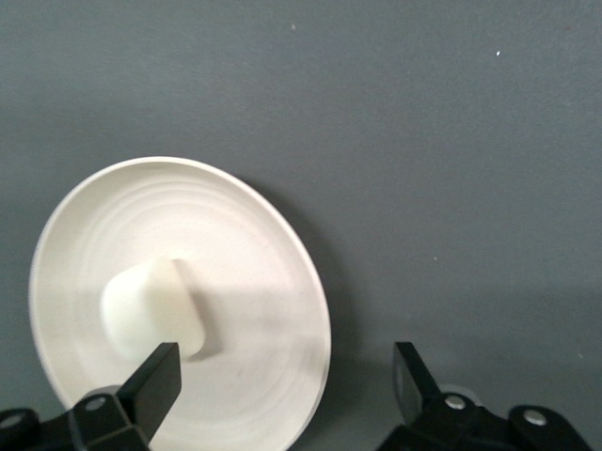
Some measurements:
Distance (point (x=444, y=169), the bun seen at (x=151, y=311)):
175 mm
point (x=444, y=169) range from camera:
194 mm
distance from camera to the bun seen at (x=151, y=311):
196 mm
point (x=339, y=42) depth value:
198 mm
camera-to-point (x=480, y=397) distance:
203 mm
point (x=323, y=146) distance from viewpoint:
206 mm
